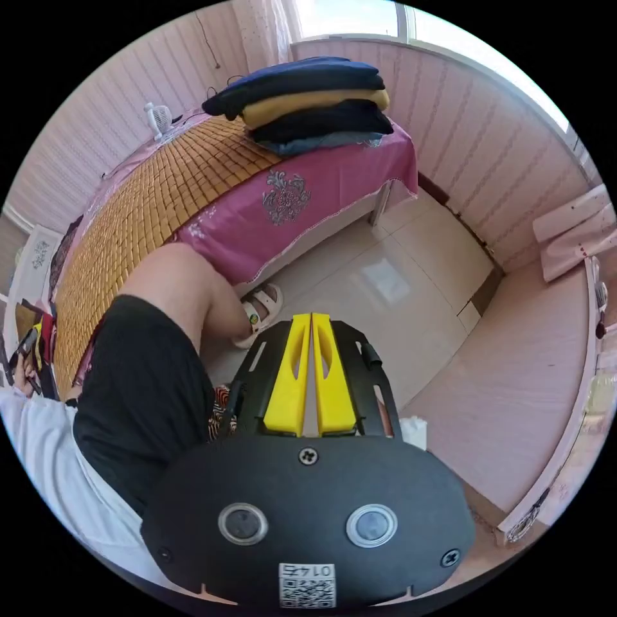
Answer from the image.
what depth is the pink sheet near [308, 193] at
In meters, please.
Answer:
0.422 m
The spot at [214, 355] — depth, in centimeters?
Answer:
84.9 cm
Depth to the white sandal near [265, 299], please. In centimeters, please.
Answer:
79.7 cm
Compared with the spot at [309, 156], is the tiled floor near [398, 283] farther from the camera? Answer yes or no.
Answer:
Yes
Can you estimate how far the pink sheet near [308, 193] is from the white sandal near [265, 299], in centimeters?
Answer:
49.5 cm
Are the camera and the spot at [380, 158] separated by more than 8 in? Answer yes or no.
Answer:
Yes
